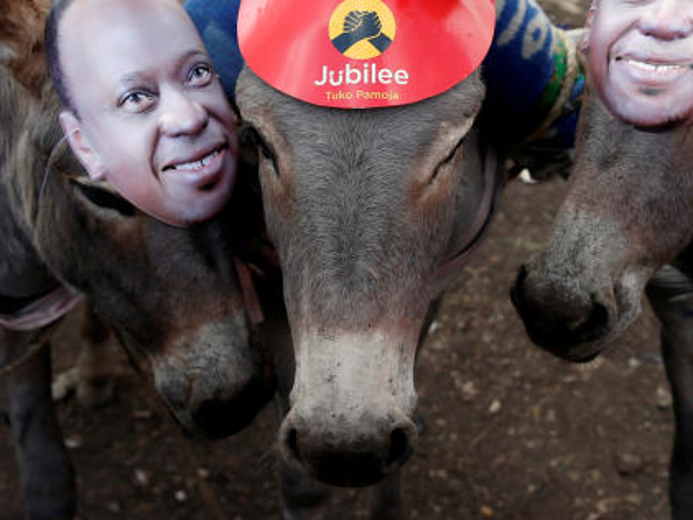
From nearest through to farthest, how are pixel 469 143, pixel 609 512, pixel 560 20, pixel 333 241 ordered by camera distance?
pixel 333 241 < pixel 469 143 < pixel 609 512 < pixel 560 20

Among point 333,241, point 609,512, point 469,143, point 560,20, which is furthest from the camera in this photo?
point 560,20

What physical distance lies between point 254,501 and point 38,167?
218 centimetres

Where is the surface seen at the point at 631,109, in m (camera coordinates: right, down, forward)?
(0.58, -0.31, 2.31)

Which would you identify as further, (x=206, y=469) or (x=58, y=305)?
(x=206, y=469)

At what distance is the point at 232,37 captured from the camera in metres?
2.59

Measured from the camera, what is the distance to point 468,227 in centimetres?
275

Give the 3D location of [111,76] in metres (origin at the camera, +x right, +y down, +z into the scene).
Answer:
(-0.46, -0.36, 2.24)

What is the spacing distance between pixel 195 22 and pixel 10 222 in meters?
0.67

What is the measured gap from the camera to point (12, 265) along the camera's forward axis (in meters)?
2.87

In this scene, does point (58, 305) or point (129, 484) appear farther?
point (129, 484)

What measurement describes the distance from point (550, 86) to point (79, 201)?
3.84ft

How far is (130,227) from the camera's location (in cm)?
237

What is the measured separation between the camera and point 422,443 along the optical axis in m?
4.56

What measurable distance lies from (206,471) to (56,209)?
222 centimetres

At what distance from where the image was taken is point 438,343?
16.8 feet

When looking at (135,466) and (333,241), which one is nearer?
(333,241)

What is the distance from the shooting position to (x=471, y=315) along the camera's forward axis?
5.25 meters

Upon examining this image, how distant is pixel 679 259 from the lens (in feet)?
9.40

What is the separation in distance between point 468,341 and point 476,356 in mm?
101

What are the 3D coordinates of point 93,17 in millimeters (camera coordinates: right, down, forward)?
(-509, -487, 2273)

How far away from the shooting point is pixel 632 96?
230 cm

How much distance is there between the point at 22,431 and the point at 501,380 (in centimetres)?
217
